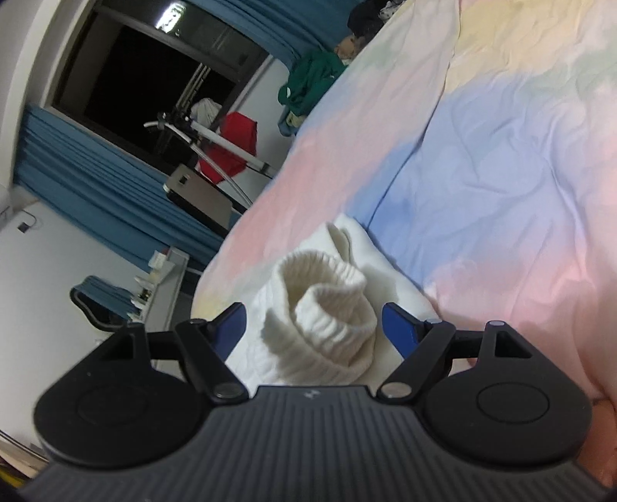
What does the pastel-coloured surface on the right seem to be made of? It seems to be made of soft fabric, like a bed sheet.
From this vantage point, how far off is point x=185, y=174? 1.30 m
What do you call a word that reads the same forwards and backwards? a palindrome
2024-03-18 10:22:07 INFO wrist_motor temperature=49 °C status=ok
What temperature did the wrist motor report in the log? 49 °C
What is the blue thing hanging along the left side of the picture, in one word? curtain
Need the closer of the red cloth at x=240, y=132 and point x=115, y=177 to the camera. the red cloth at x=240, y=132
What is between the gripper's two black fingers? a bunched-up white cloth
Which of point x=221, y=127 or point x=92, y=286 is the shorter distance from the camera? point x=221, y=127
